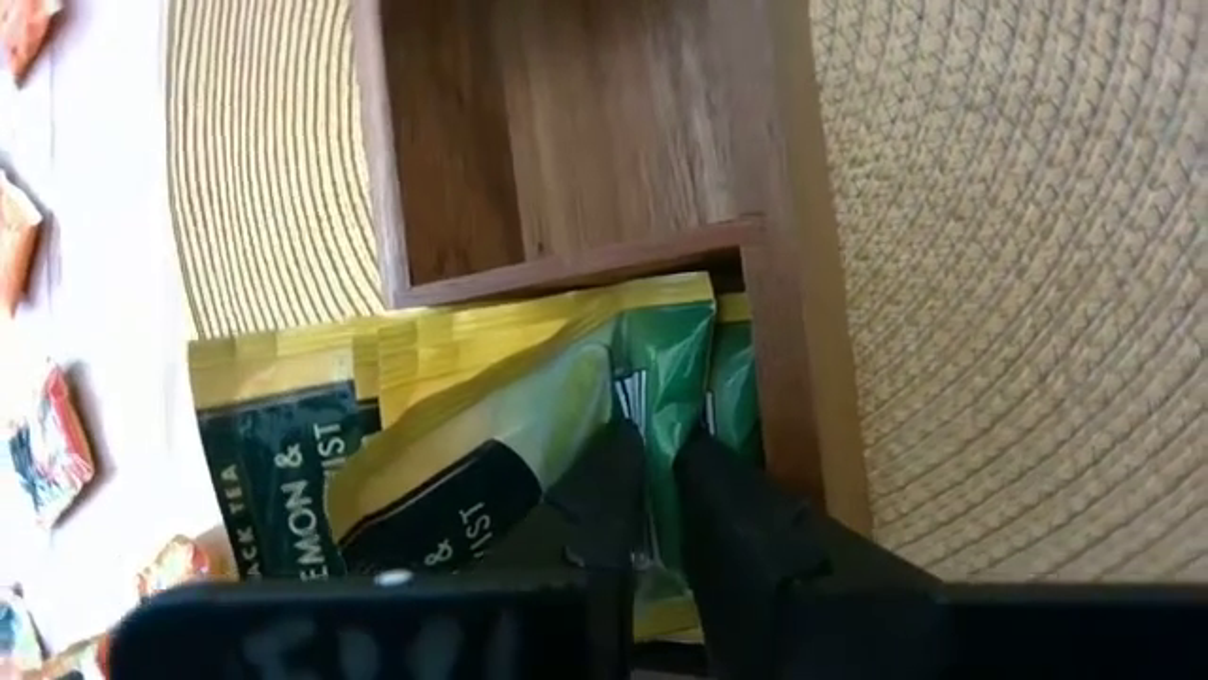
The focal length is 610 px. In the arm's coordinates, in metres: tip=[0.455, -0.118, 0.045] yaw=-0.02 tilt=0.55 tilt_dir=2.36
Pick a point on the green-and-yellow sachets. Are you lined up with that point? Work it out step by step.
Green-and-yellow sachets: at (472, 408)
Spot straight below the gripper: (708, 434)
Offset right in the picture: about -0.024 m
Offset up in the picture: about 0.009 m
Picture right, in the arm's axes = (cos(yaw), sin(yaw)) = (cos(-0.02), sin(-0.02)) = (1.000, -0.020)
Picture up, in the arm's axes = (-sin(yaw), cos(yaw)) = (0.020, 1.000)
Move = offset right * picture right + offset up * picture up = -0.024 * (1.000, -0.020) + 0.009 * (0.020, 1.000) = (-0.024, 0.009) m
Goal = tip + move = (0.455, -0.118) + (-0.024, 0.009) = (0.431, -0.109) m
Length of the move = sqrt((-0.024)^2 + 0.009^2) = 0.026 m
Lined up (within 0.02 m)? 0.026 >= 0.02, so no
